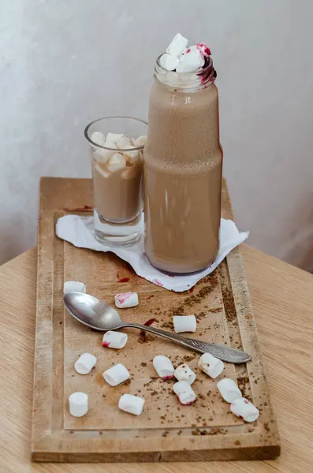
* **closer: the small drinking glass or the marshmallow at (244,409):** the marshmallow
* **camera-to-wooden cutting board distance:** 780 mm
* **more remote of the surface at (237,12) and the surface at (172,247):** the surface at (237,12)
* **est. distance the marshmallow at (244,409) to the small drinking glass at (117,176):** 236 mm
